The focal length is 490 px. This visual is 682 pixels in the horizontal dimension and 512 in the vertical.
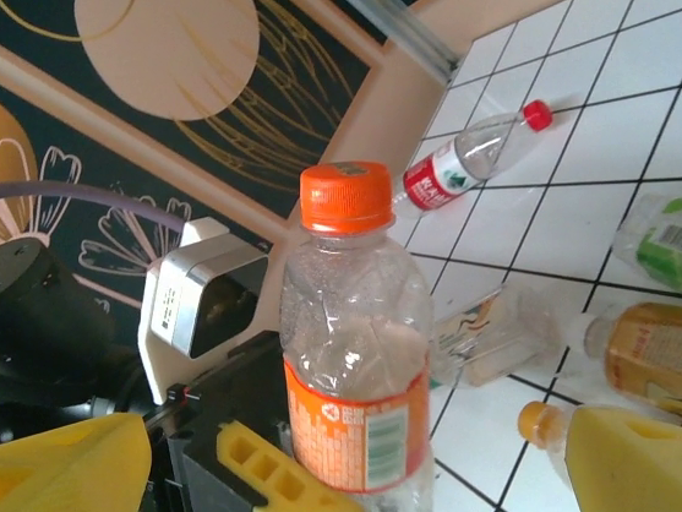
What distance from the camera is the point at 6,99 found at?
2.007ft

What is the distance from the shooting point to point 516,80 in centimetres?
65.3

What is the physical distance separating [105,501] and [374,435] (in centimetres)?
9.9

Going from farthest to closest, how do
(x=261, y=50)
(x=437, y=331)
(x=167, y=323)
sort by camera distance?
1. (x=261, y=50)
2. (x=437, y=331)
3. (x=167, y=323)

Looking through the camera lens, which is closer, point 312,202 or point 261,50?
point 312,202

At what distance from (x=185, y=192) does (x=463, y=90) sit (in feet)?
1.498

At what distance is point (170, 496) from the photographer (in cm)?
19.1

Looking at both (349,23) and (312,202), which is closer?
(312,202)

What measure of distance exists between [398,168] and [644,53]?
1.443ft

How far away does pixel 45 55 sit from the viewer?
62.7cm

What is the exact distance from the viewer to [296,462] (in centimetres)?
18.0

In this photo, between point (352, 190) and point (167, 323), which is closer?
point (352, 190)

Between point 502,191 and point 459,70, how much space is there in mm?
337

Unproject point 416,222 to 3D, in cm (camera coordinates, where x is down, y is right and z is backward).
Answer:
(-4.7, 10.7, -68.0)

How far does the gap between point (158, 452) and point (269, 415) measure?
54mm

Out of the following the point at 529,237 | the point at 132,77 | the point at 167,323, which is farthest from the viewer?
the point at 132,77

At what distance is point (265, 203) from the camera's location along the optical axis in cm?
77.2

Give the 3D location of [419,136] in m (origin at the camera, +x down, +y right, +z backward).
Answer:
(-0.218, 0.143, -0.880)

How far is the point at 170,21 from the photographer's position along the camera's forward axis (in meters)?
0.691

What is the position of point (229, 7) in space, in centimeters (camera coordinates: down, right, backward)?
(-37.3, -16.8, -72.6)

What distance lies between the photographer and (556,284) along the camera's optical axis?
1.424ft

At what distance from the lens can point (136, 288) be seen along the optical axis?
2.284ft

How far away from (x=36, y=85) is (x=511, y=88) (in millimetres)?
625
